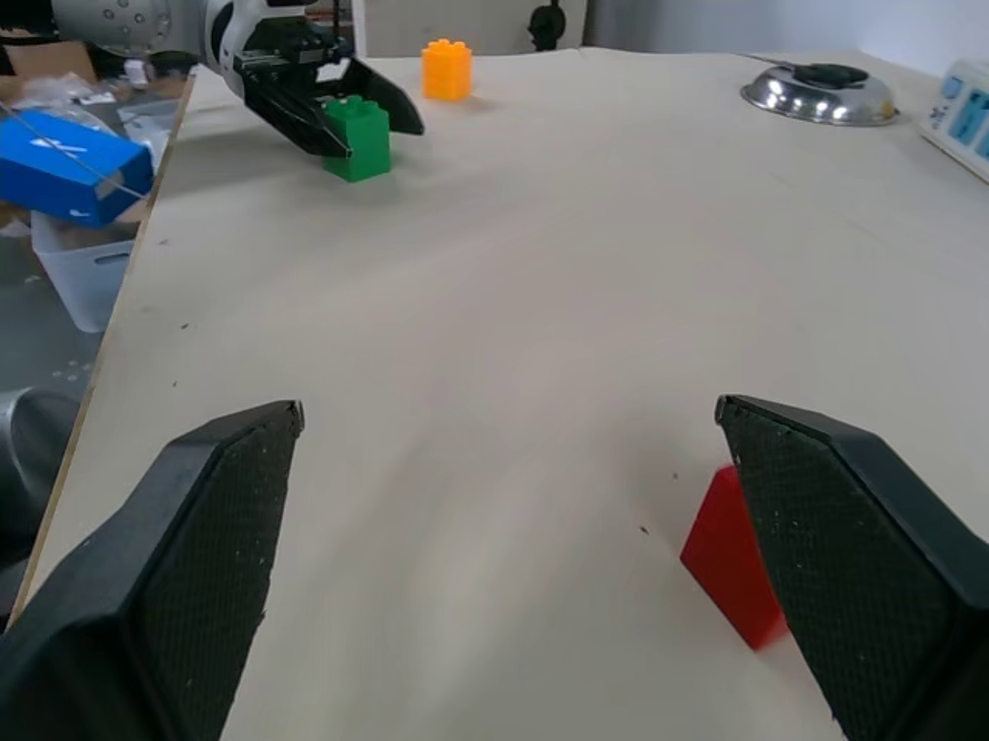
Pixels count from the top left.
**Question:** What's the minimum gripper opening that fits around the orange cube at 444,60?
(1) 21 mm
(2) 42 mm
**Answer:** (2)

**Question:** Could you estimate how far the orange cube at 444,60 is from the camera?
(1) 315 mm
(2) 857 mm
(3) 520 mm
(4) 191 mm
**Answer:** (3)

